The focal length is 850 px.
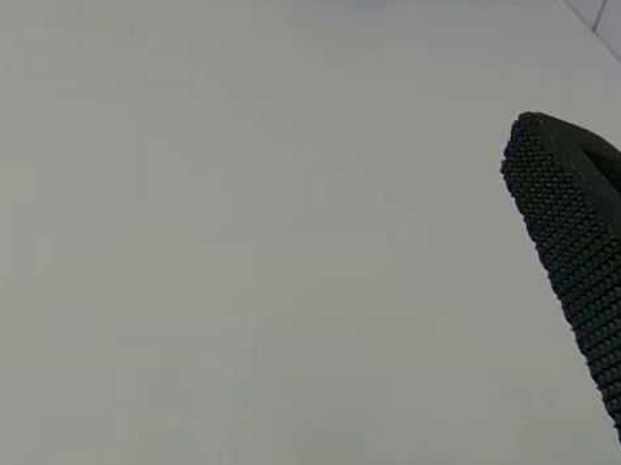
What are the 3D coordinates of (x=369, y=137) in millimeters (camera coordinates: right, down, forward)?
(24, -43, 389)

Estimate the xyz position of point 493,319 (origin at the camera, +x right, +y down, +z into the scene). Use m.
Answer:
(0.060, 0.029, 0.312)

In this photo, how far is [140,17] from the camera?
0.449 metres

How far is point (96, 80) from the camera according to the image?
1.291 feet

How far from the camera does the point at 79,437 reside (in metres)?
0.245

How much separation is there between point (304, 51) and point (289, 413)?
0.229m

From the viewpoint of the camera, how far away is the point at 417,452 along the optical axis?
264 millimetres

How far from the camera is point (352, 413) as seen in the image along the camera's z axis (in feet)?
0.887

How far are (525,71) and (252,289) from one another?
219 millimetres

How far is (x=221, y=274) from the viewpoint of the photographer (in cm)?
30.8

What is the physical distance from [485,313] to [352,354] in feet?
0.177

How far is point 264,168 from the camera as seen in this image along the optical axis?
1.179 feet

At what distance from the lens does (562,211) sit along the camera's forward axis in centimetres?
11.9

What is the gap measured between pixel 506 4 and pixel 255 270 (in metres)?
0.277

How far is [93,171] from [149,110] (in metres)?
0.054

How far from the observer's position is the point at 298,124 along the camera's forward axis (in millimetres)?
389

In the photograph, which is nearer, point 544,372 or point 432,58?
point 544,372

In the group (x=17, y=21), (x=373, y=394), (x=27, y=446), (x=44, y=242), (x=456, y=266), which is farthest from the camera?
(x=17, y=21)

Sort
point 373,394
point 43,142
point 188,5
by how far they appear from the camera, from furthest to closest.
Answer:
point 188,5 → point 43,142 → point 373,394

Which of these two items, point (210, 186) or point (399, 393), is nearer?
point (399, 393)

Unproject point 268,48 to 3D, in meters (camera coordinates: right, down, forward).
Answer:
(-0.022, -0.095, 0.438)

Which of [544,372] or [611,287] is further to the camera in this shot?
[544,372]
